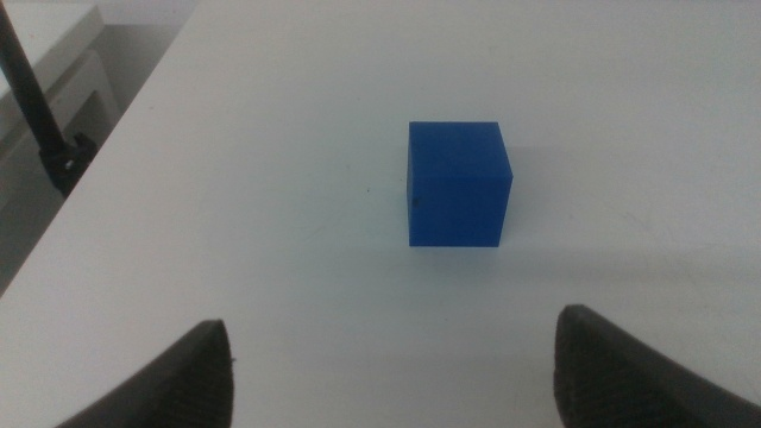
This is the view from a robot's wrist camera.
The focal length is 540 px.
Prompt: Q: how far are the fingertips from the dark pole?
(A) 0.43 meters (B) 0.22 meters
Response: A

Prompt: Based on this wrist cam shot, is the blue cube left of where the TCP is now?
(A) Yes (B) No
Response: B

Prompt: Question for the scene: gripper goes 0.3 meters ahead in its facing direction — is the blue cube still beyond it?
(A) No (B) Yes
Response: A

